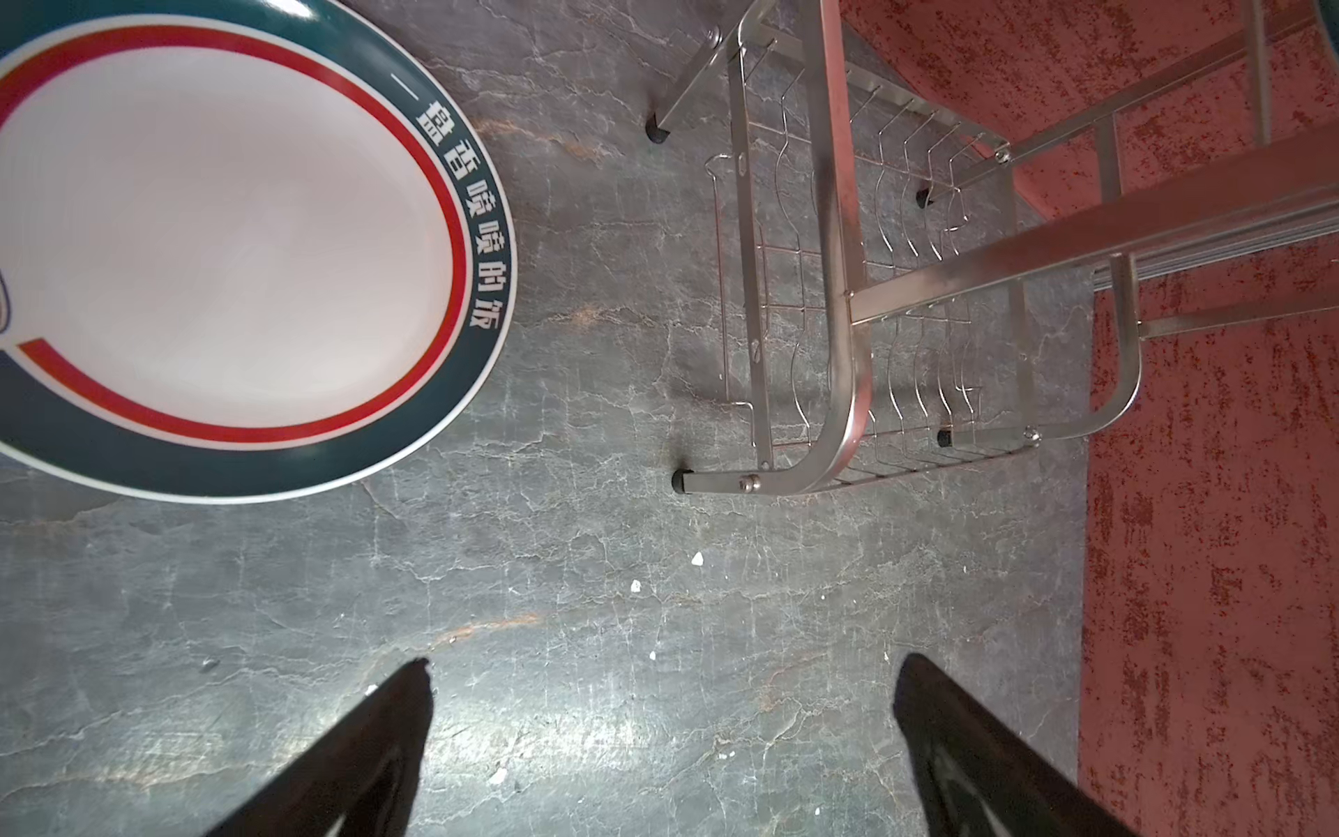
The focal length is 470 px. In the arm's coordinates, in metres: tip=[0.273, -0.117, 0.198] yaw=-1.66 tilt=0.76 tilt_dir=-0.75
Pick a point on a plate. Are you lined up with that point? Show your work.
Plate: at (258, 257)
Going straight down, the gripper lands at: (492, 549)
Offset right in the image ~ -0.101 m
Offset up in the image ~ 0.121 m
Image right, in the arm's axes = (cos(yaw), sin(yaw)) = (cos(-1.66), sin(-1.66)) = (-0.089, -0.996)
Image up, in the arm's axes = (-sin(yaw), cos(yaw)) = (0.996, -0.089)
Move = offset right * image right + offset up * image up = -0.101 * (-0.089, -0.996) + 0.121 * (0.996, -0.089) = (0.130, 0.090) m
Target = tip + move = (0.273, -0.117) + (0.130, 0.090) = (0.403, -0.027) m
Distance to move = sqrt(0.130**2 + 0.090**2) = 0.158 m
Lined up (within 0.02 m)? 0.158 >= 0.02, so no
